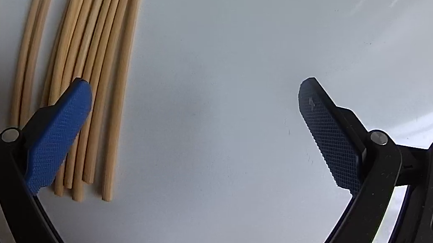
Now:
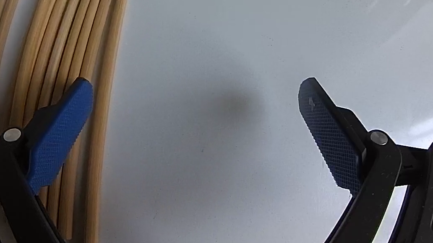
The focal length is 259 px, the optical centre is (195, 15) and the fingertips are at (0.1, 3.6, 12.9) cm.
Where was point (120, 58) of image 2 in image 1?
[133, 56]
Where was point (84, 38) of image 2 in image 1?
[105, 38]
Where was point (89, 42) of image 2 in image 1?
[109, 42]
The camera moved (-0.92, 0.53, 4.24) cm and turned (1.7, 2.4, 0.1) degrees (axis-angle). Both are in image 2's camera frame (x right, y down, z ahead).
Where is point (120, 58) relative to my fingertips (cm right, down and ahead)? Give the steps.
In image 1: (133, 56)
Lens distortion: small
With the camera's turn undone = (133, 56) rotated by (-1.7, -2.4, -0.1) degrees = (121, 65)
Shift in y = 65 - 58 = 7 px, too small to triangulate
Depth by eye ~ 13.7 cm
Right of the camera ~ -4.1 cm
Down from the camera ~ 2.4 cm
From the fingertips = (right, down, depth) - fingertips = (-4.1, 2.4, 13.7) - (0.1, 3.6, 12.9) = (-4.2, -1.2, 0.8) cm
If I closed now, would that point be between the fingertips? maybe
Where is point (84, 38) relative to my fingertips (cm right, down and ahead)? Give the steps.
In image 1: (105, 38)
Lens distortion: too large to triangulate
Depth by eye ~ 13.7 cm
Right of the camera ~ -6.3 cm
Down from the camera ~ 1.3 cm
From the fingertips = (right, down, depth) - fingertips = (-6.3, 1.3, 13.7) - (0.1, 3.6, 12.9) = (-6.4, -2.3, 0.8) cm
If I closed now, would that point be between the fingertips? no
